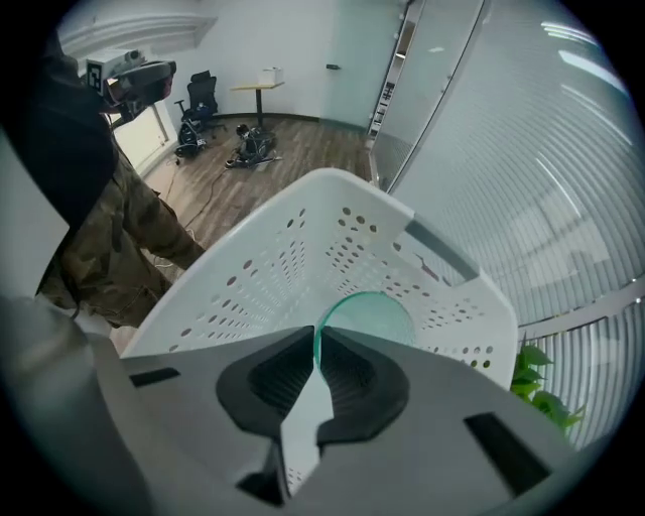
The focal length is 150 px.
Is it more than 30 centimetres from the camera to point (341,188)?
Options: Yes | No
No

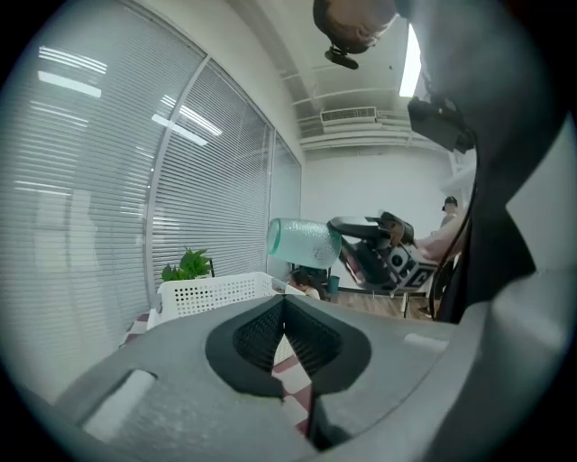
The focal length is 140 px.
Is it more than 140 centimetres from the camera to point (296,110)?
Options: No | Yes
Yes

